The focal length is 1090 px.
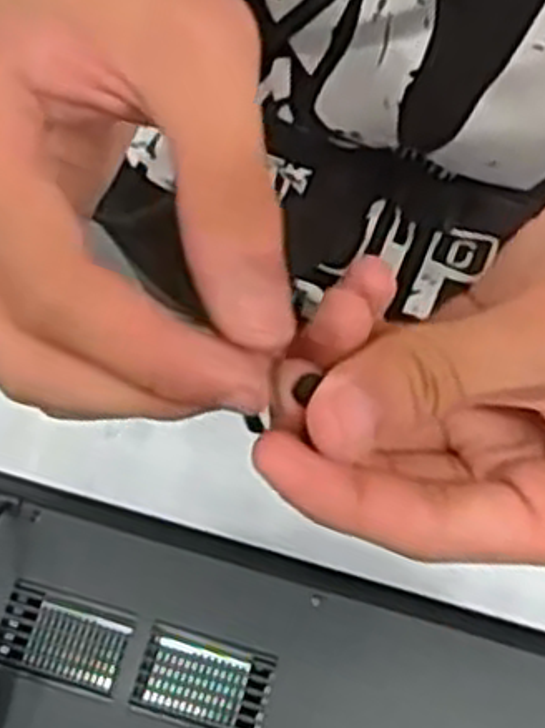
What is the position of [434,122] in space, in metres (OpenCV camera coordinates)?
(0.044, -0.065, 0.299)

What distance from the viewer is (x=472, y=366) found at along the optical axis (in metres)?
0.224

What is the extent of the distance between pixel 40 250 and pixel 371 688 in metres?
0.333

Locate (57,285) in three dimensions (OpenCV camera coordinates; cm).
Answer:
(-3.9, -1.4, 20.0)

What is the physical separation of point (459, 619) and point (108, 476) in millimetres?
279

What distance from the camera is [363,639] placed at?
1.598 ft

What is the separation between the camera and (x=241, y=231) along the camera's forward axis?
216 millimetres

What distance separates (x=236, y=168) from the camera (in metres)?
0.217

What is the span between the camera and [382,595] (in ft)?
1.640

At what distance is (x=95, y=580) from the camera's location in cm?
49.4

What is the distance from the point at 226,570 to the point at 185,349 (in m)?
0.312

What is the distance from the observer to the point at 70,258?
7.93 inches

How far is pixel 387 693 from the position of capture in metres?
0.476

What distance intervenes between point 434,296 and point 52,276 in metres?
0.224

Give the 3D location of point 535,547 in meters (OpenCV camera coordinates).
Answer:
(0.057, 0.040, 0.235)

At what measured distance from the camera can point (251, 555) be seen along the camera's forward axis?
505 mm
